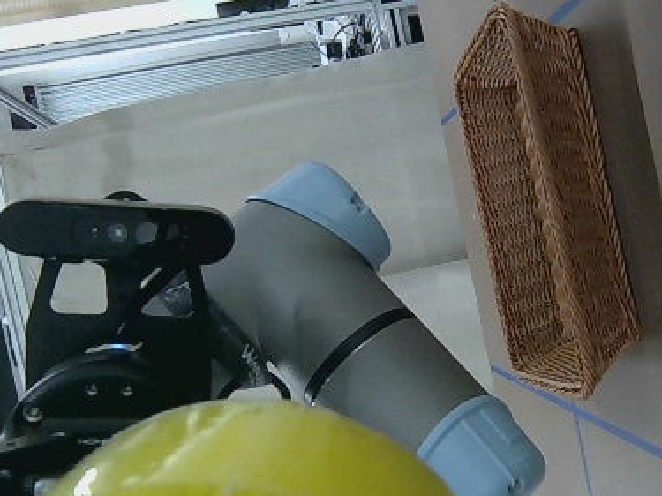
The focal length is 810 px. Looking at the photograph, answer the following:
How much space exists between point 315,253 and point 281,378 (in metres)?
0.069

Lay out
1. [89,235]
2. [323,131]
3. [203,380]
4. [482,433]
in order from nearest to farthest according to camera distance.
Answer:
[89,235] < [203,380] < [482,433] < [323,131]

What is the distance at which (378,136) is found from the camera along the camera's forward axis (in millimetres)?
1829

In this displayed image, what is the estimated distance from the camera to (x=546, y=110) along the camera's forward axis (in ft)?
2.146

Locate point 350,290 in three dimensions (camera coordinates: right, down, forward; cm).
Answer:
(1.0, 2.2, 42.8)

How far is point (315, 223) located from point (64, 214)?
16.1cm

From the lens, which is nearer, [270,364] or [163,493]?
[163,493]

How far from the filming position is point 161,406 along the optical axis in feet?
1.028

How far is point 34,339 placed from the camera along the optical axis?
0.337m

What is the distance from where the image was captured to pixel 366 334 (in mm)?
417

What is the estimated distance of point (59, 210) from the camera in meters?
0.319

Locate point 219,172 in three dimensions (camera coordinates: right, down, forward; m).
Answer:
(-0.241, -0.165, 1.826)

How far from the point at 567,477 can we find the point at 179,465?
894mm

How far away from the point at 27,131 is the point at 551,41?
4.780ft

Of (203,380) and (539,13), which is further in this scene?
(539,13)

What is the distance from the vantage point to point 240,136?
6.010 feet

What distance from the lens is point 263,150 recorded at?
1828 millimetres

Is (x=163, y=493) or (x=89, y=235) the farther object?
(x=89, y=235)

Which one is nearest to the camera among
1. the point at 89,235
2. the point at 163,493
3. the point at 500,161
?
the point at 163,493

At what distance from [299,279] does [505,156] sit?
50.0 cm

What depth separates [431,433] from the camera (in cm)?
40.2

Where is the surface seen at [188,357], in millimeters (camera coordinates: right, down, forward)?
(-60, 46, 349)

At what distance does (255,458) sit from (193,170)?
172.6cm
